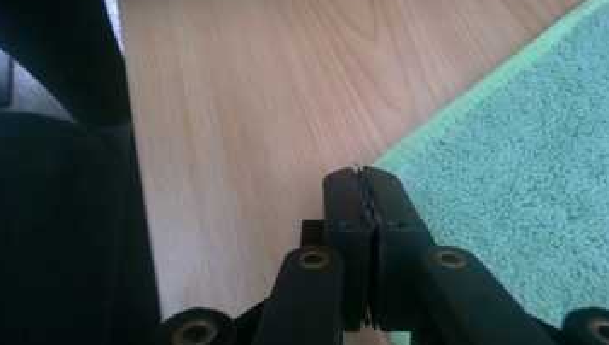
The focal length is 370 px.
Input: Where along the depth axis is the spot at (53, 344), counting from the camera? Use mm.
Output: 124 mm
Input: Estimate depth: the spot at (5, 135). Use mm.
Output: 168 mm
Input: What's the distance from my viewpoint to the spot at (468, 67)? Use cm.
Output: 13.8 cm
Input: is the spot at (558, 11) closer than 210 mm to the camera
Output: yes
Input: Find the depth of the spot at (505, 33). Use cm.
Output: 14.2 cm
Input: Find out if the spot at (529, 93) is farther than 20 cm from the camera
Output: no
